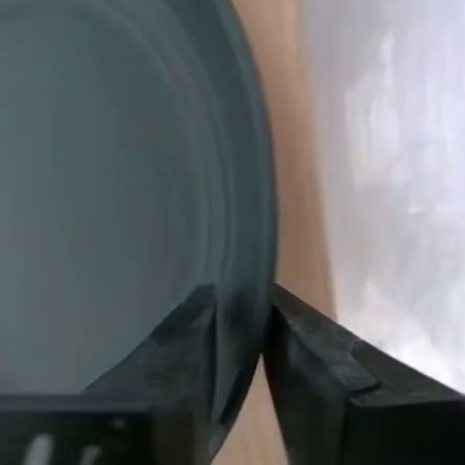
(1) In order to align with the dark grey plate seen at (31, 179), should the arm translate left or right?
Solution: left
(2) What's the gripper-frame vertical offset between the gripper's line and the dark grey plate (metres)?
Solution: 0.021 up
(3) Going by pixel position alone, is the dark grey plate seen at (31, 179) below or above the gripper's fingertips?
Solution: Above
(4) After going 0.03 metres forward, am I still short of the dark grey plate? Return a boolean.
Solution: True
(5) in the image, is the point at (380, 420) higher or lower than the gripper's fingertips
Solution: Lower
